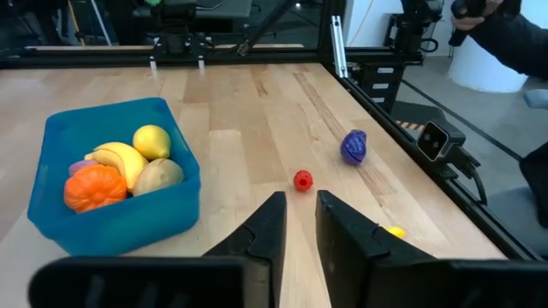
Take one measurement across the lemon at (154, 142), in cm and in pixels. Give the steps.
Physical size ~ 4.2 cm
Edges: (133, 142), (170, 142)
Apparent size = 170 - 133 = 37 px
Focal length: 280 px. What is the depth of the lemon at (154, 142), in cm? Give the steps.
Distance = focal length * physical size / apparent size = 280 * 4.2 / 37 = 31.8 cm
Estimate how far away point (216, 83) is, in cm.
57.4
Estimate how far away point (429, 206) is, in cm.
31.0
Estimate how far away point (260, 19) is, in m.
0.96
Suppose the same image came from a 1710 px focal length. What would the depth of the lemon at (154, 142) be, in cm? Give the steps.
Distance = focal length * physical size / apparent size = 1710 * 4.2 / 37 = 194.1 cm
